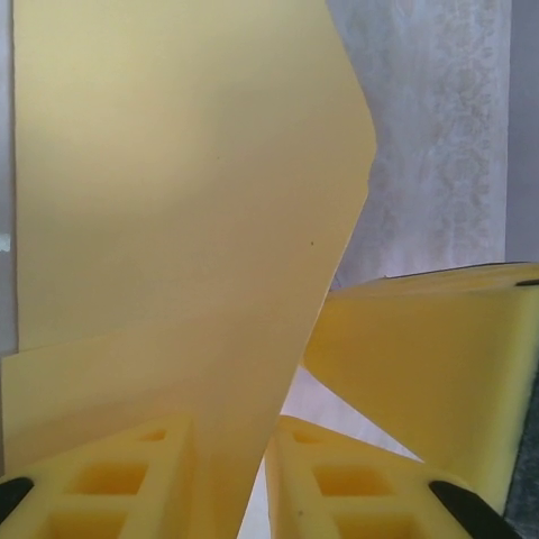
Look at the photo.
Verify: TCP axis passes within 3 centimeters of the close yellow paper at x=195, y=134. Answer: No.
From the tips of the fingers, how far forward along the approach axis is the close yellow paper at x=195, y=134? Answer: 4.6 centimeters.
